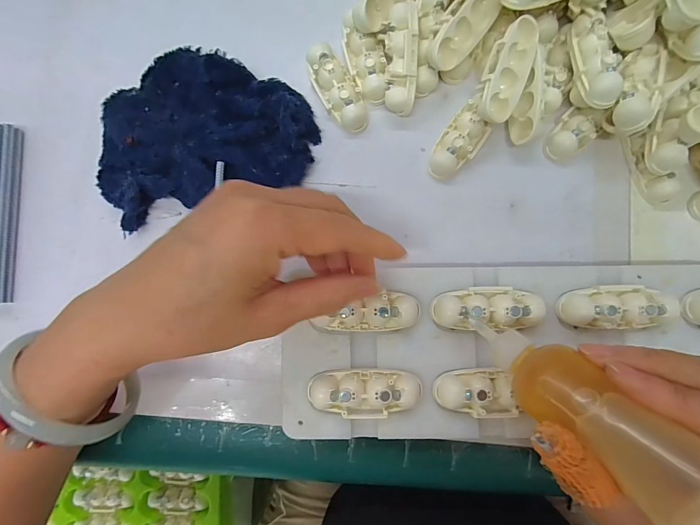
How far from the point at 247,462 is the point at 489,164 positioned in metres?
0.250

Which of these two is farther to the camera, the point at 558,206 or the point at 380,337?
the point at 558,206

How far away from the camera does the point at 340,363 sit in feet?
0.715

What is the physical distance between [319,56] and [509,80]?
12.0 cm

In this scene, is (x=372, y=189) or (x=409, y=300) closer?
(x=409, y=300)

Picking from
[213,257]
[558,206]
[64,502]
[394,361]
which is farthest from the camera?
[64,502]

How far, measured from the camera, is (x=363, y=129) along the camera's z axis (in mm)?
247

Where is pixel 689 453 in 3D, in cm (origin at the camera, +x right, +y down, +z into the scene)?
(12.0, 6.7, 13.0)

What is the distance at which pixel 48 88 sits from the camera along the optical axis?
0.824 ft

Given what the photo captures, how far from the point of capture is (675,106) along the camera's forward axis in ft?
0.725

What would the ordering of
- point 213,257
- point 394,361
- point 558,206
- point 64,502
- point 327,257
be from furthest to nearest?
point 64,502 → point 558,206 → point 394,361 → point 327,257 → point 213,257

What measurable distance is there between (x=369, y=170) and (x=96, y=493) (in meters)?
0.420

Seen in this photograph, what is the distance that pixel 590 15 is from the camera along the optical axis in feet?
0.724

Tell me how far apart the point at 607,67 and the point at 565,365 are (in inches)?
6.82

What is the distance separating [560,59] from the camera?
24.0 centimetres

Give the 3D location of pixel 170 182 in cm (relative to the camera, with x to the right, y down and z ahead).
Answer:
(-11.4, -5.1, 23.5)

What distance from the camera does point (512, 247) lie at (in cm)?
24.2

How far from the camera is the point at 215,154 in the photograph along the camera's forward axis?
0.239 m

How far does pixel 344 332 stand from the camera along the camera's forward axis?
0.720 feet

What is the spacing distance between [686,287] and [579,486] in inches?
5.98

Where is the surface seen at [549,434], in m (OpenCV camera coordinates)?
(0.078, 0.067, 0.143)

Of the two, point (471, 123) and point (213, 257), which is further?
point (471, 123)

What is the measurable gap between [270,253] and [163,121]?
0.504 feet
